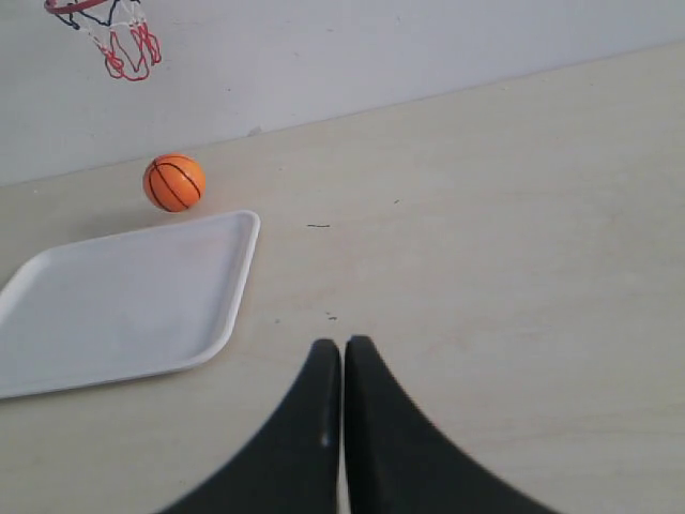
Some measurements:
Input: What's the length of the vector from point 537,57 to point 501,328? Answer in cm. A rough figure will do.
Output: 42cm.
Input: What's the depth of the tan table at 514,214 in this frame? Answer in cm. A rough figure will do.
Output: 43cm.
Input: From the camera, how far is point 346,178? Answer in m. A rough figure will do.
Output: 0.54m.
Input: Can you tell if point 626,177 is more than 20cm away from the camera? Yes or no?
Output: Yes.
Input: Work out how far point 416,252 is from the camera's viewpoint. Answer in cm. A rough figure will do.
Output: 42cm.
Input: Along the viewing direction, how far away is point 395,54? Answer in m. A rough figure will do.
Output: 0.63m.
